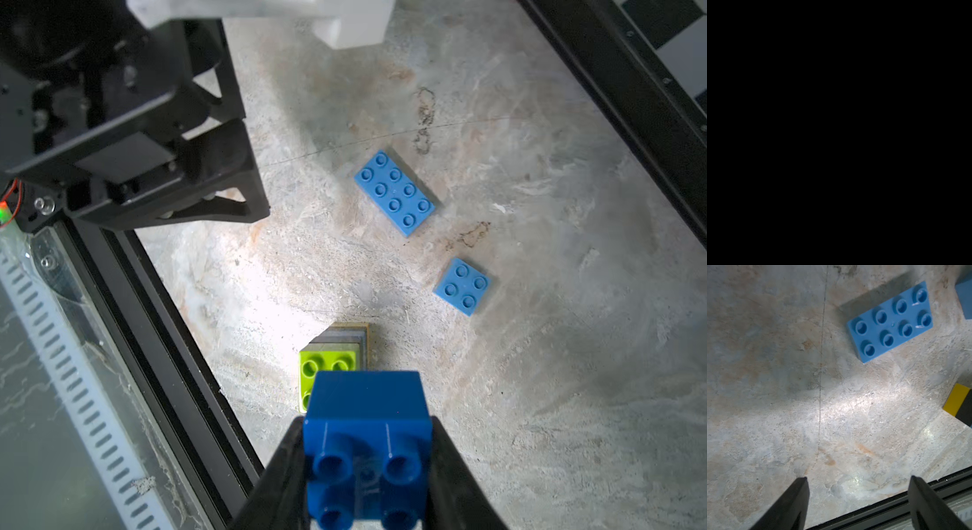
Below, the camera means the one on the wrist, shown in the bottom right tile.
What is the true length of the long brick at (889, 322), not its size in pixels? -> about 6.4 cm
